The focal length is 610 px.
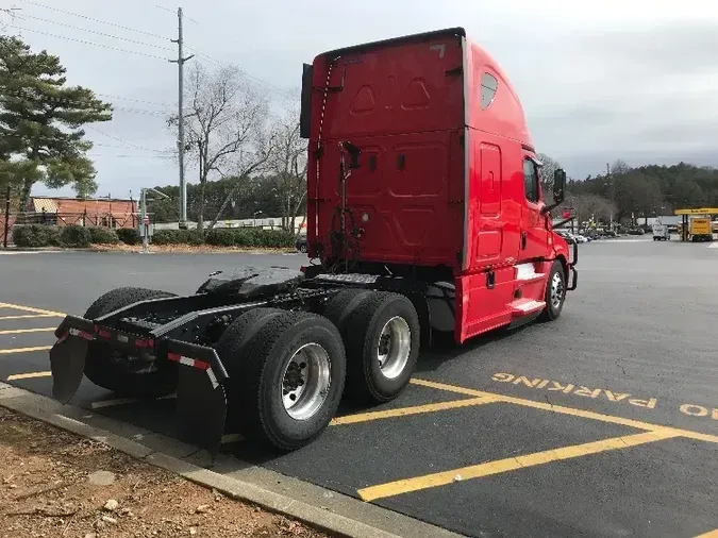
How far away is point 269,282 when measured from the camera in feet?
17.9

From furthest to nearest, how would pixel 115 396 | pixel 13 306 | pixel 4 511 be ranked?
pixel 13 306
pixel 115 396
pixel 4 511

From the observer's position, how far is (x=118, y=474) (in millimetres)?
3836

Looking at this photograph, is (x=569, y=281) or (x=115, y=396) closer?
(x=115, y=396)

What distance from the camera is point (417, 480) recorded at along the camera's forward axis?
12.9ft

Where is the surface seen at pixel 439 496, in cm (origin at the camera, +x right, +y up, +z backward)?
(49, -137, -370)

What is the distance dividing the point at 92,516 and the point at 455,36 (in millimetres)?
5572

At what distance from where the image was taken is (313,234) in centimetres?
777

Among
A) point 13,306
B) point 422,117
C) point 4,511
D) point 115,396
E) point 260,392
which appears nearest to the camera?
point 4,511

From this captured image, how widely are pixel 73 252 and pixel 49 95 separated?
46.3 ft

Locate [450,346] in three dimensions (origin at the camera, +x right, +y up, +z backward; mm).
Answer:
(1154, -973, -7754)

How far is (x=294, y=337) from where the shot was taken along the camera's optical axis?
4.29 meters

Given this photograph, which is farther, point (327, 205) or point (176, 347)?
point (327, 205)

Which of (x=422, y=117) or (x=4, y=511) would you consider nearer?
(x=4, y=511)

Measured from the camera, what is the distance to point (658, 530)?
3346mm

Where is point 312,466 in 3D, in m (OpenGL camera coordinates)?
(-0.32, -1.33, -4.15)

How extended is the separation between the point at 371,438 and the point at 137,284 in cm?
1216

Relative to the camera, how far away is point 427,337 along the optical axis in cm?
660

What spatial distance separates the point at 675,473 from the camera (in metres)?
4.06

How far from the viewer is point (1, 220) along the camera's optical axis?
35.8 metres

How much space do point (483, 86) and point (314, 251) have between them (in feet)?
9.31

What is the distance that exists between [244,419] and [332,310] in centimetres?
147

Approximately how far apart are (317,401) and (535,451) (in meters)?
1.63
